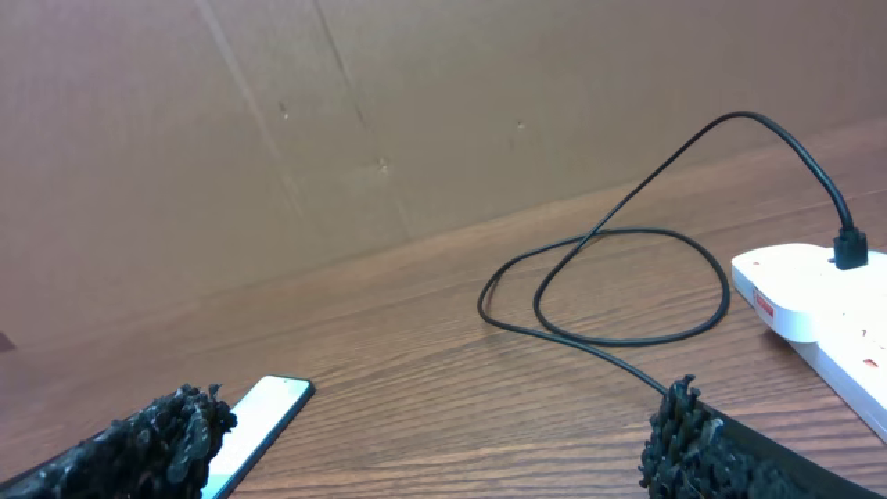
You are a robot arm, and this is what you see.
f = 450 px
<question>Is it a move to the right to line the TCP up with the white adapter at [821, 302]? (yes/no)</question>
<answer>yes</answer>
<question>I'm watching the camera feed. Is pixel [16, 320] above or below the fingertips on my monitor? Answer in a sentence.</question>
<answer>In the picture, pixel [16, 320] is above the fingertips.</answer>
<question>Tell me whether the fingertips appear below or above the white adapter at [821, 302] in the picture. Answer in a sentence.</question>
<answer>In the picture, the fingertips are below the white adapter at [821, 302].</answer>
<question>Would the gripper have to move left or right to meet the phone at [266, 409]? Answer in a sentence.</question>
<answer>To center on the phone at [266, 409], the arm must translate left.</answer>
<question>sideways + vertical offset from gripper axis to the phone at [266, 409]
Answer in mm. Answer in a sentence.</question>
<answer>The sideways and vertical offset from the gripper's axis to the phone at [266, 409] is 160 millimeters left and 233 millimeters down.</answer>
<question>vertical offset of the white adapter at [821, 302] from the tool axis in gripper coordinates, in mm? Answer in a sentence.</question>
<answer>The gripper's vertical error to the white adapter at [821, 302], expressed in its own frame, is 61 millimeters down.</answer>
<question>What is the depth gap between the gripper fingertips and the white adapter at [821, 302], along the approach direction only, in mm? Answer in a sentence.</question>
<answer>Only counting the approach direction, the white adapter at [821, 302] is forward of the fingertip plane by 145 millimeters.</answer>
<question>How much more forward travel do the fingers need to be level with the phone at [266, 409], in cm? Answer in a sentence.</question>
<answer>The gripper's remaining advance to be level with the phone at [266, 409] is 23.8 centimeters.</answer>
